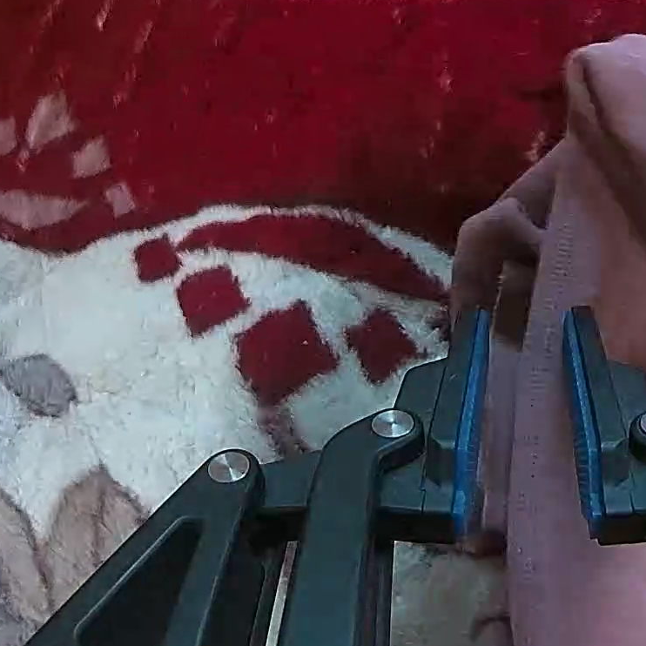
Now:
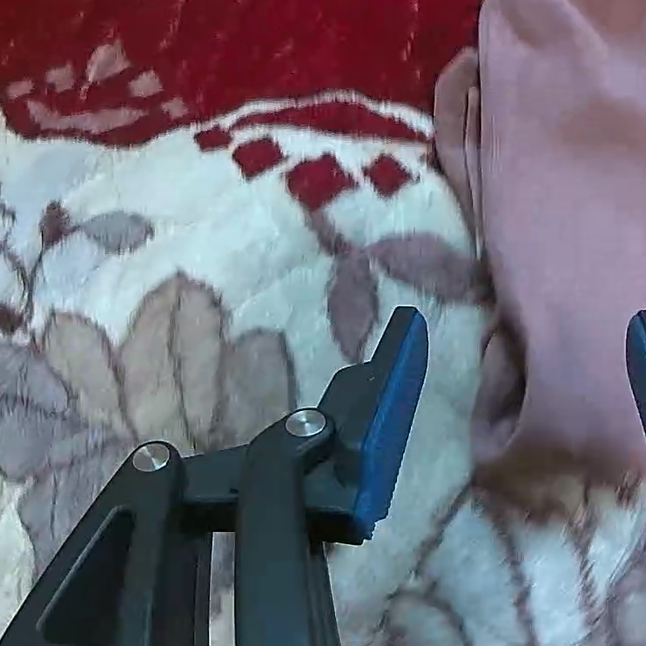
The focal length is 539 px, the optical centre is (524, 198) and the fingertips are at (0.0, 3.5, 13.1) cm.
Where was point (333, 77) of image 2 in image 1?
[326, 175]
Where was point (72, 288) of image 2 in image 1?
out of view
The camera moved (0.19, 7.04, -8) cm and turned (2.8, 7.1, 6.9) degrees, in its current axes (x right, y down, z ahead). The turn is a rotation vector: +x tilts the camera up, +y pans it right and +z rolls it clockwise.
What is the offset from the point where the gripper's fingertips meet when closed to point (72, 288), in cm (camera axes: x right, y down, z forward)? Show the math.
In image 1: out of view, so can't triangulate
Estimated depth ~ 14.2 cm
Right of the camera ~ -16.4 cm
Down from the camera ~ 3.3 cm
From the fingertips = (right, down, depth) - fingertips = (-16.4, 3.3, 14.2) - (0.0, 3.5, 13.1) = (-16.4, -0.2, 1.1) cm
Would closing now pinch that exact spot? no
